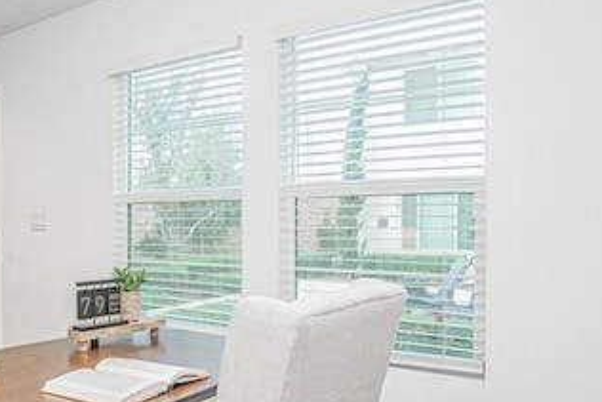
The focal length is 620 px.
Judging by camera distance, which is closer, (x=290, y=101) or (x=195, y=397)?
(x=195, y=397)

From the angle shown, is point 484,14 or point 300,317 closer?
point 300,317

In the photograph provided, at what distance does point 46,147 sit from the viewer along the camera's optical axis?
12.6ft

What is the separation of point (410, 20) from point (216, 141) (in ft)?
3.57

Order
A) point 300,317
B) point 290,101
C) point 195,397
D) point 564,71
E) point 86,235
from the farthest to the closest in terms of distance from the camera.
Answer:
1. point 86,235
2. point 290,101
3. point 564,71
4. point 195,397
5. point 300,317

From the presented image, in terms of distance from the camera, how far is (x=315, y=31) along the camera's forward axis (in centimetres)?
284

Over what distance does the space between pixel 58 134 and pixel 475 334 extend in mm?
2713

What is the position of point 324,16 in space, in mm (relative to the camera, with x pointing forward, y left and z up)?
(2816, -87, 803)

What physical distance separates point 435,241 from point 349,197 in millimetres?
406

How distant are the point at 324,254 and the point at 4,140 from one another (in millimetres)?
2612

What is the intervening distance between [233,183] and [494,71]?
1276 mm

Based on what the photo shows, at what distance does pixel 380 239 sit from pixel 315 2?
109 cm

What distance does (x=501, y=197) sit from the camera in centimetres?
246

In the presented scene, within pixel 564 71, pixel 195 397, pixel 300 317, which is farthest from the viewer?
pixel 564 71

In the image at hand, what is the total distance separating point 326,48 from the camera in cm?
285

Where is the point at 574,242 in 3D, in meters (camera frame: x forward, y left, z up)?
(2.34, -0.92, -0.15)

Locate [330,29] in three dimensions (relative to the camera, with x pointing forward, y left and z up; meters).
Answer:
(2.82, -0.11, 0.75)

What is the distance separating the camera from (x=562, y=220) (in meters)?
2.36

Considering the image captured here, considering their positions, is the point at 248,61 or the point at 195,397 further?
the point at 248,61

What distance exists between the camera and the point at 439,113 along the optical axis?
2.61 m

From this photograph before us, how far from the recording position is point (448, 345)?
2579 millimetres

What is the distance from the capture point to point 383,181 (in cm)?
269

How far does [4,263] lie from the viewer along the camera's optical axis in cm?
407
